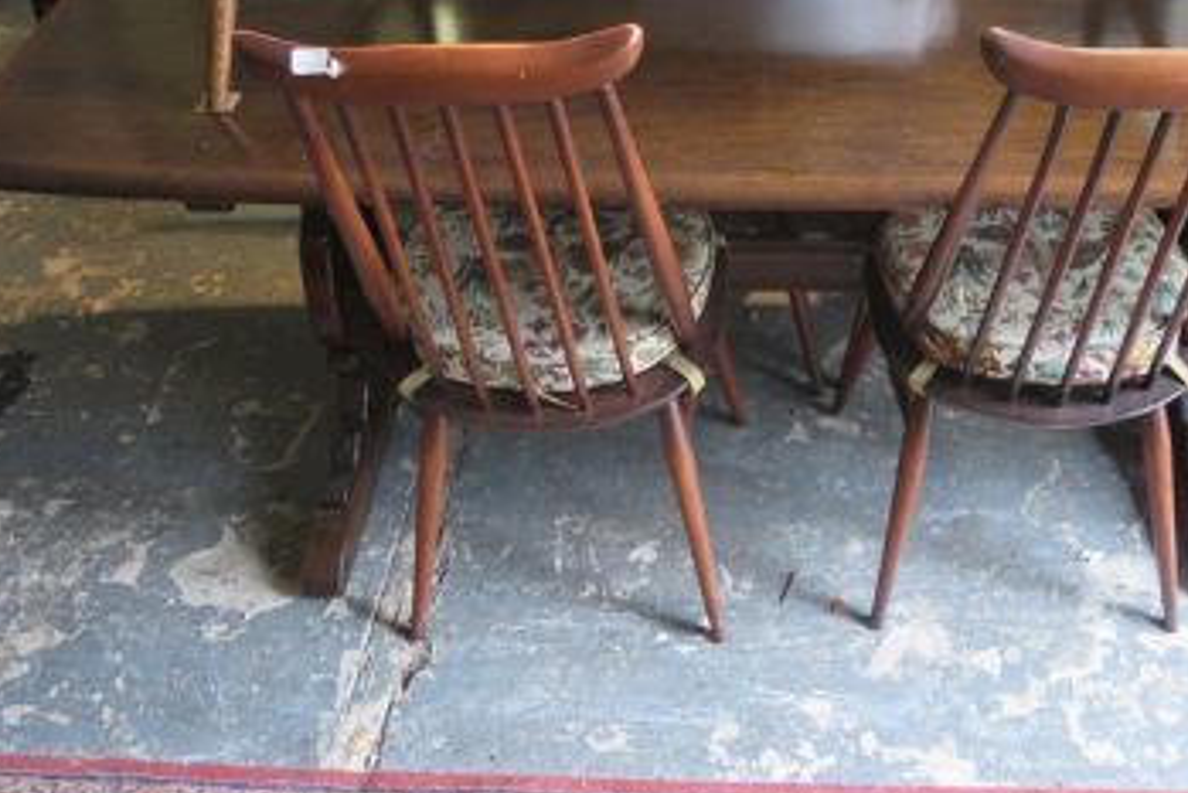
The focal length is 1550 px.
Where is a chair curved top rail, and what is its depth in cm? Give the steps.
Position in the image: (454, 69)
Edges: (253, 62), (634, 66)
Span in pixels = sqrt((634 - 253)**2 + (66 - 62)**2) = 381 px
Actual span ~ 36.2 cm
Distance from the camera = focal length * actual span / span in pixels = 1550 * 36.2 / 381 = 147.3 cm
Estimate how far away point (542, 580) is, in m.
2.210
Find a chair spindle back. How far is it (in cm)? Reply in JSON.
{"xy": [1169, 103], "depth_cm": 150.0}
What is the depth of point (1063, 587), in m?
2.211
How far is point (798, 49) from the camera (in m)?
1.976
